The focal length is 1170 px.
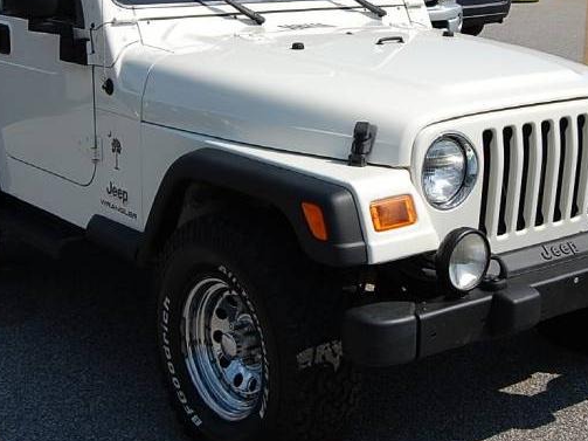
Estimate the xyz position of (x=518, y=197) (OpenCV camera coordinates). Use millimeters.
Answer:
(740, -77, 3844)

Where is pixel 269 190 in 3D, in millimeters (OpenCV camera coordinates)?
(-75, -94, 3579)

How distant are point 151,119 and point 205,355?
34.5 inches

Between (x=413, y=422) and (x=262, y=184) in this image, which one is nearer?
(x=262, y=184)

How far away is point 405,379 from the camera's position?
15.7ft

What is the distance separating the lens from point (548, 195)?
3927mm

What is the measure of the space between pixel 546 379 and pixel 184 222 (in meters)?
1.69

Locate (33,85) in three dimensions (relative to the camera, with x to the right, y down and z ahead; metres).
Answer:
(-1.12, -0.58, 4.99)

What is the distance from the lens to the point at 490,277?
12.1 feet

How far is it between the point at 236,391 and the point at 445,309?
90 centimetres

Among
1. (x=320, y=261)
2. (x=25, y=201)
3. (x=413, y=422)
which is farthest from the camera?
(x=25, y=201)

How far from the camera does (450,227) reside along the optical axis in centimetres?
370

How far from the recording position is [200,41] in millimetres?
4578

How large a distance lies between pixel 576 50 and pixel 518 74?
464 inches

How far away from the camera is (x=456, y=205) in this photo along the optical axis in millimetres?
3697

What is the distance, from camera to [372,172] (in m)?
3.56

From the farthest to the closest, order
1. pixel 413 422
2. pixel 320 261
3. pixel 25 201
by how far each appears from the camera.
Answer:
pixel 25 201 > pixel 413 422 > pixel 320 261

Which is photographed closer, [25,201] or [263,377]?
[263,377]

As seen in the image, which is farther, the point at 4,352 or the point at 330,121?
the point at 4,352

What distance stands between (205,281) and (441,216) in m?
0.84

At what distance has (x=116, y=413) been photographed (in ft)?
14.7

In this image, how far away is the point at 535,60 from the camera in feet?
14.0

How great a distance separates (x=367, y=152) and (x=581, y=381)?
1.67 meters
